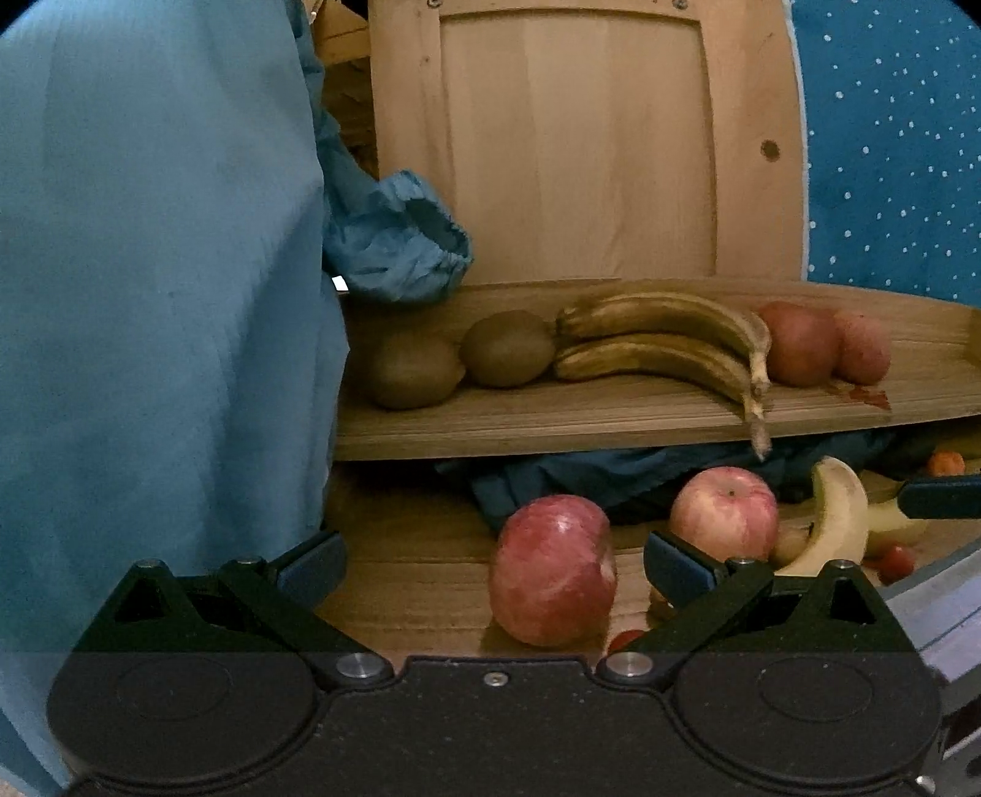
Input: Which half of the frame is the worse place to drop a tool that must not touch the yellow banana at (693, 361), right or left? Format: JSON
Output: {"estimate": "right"}
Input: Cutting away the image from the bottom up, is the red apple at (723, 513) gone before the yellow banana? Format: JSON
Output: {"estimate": "yes"}
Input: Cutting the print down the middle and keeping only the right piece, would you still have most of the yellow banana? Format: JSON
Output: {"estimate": "yes"}
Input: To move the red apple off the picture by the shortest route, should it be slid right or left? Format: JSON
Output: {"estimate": "right"}
